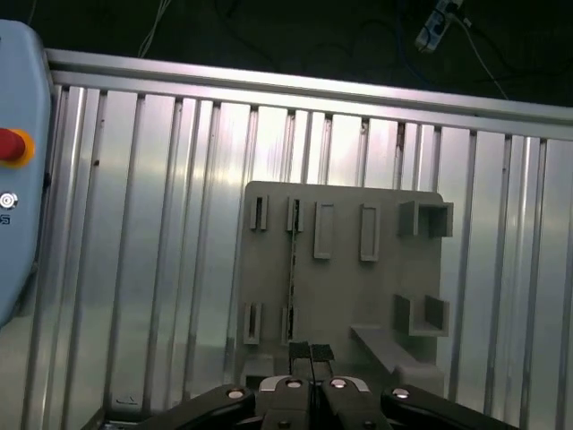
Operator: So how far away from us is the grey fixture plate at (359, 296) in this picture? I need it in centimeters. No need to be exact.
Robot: 36 centimeters
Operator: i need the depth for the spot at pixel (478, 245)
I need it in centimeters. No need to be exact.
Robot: 38 centimeters
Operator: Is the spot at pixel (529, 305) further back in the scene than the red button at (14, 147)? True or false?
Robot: true
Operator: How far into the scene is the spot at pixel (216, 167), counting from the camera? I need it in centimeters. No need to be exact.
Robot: 37 centimeters
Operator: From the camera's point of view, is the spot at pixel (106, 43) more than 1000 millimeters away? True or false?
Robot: true
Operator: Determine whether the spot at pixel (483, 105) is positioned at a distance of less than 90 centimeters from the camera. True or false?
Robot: true
